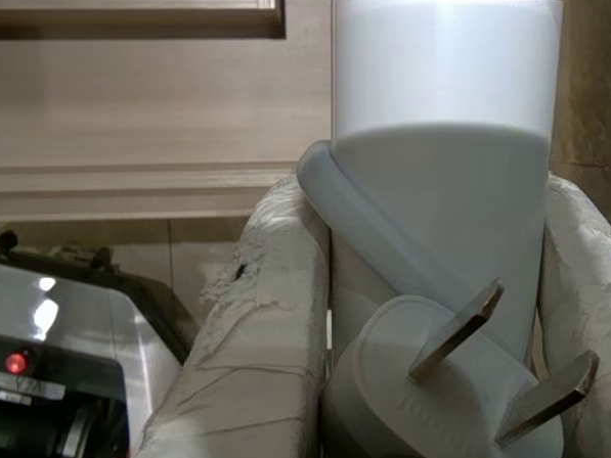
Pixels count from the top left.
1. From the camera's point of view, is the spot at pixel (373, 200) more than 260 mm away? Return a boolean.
false
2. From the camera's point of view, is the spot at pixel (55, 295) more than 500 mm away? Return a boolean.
true
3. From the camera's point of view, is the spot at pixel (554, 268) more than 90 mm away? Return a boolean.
true
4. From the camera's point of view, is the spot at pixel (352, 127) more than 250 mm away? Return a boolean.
false
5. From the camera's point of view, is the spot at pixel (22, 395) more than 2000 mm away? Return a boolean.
false
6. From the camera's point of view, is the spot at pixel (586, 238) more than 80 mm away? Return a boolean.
true
